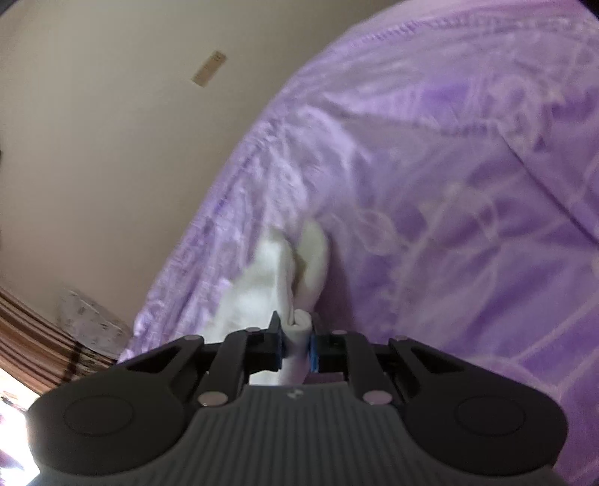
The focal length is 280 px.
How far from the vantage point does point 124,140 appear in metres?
1.492

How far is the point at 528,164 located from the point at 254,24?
195.9cm

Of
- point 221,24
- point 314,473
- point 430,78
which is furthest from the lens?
point 221,24

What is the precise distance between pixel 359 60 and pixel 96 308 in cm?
236.7

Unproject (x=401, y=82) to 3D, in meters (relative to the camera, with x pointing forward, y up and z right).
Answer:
(0.311, 0.229, 0.145)

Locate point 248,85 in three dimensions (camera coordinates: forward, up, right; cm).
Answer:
(157.4, 107.3, -31.6)

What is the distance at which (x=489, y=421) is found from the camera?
4.0 centimetres

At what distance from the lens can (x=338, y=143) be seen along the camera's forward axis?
371 mm

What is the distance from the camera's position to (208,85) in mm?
1511

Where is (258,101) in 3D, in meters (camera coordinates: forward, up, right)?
(1.632, 0.974, -0.248)

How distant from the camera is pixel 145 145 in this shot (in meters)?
1.553

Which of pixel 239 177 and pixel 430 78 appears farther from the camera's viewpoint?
pixel 239 177

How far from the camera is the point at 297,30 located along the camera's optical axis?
4.772 feet

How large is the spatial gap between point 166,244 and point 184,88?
3.596ft

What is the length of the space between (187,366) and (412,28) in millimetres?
620

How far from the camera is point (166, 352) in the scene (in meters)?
0.075

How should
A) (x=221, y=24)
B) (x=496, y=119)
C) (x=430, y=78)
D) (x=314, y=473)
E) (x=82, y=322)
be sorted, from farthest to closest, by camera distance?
(x=82, y=322), (x=221, y=24), (x=430, y=78), (x=496, y=119), (x=314, y=473)

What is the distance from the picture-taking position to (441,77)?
0.249m

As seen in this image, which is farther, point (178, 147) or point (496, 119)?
point (178, 147)

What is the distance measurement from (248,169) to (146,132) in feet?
4.120

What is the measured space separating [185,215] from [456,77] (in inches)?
72.52

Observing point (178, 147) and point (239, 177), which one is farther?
point (178, 147)

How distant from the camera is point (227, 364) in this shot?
7.0 cm
